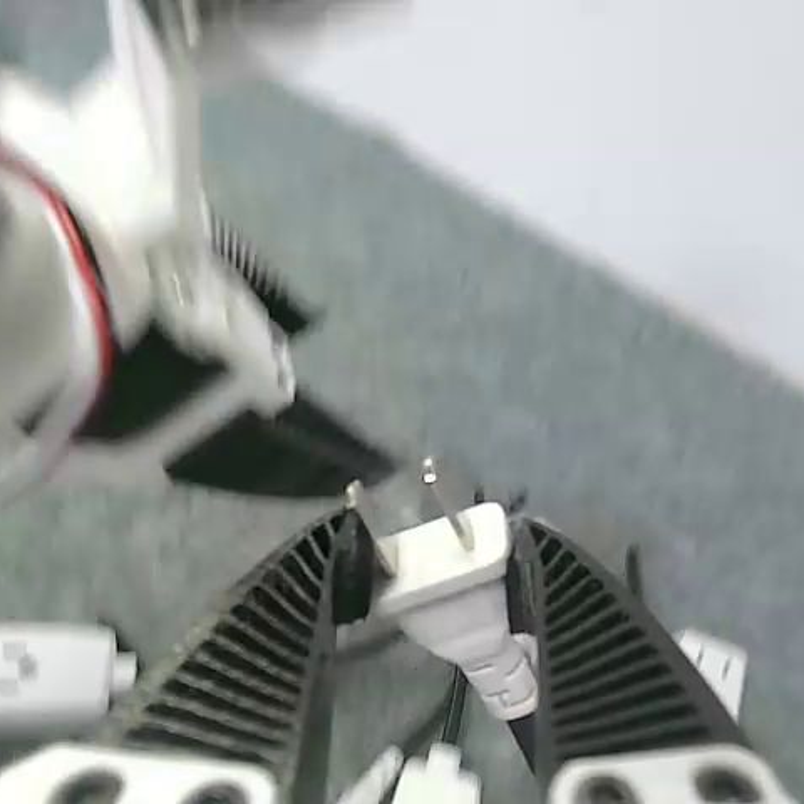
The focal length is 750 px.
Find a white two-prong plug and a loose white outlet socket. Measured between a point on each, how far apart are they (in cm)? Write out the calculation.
White two-prong plug: pixel (446, 587), depth ≈ 11.5 cm
Loose white outlet socket: pixel (27, 672), depth ≈ 24.4 cm
Gap across the image ≈ 15.4 cm
Depth gap = 24.4 - 11.5 = 12.9 cm
Straight-line distance = sqrt(gap across the image^2 + depth gap^2) = sqrt(15.4^2 + 12.9^2) = 20.1 cm
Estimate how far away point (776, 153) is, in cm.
41.1
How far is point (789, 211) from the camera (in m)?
0.425
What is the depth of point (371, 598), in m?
0.114
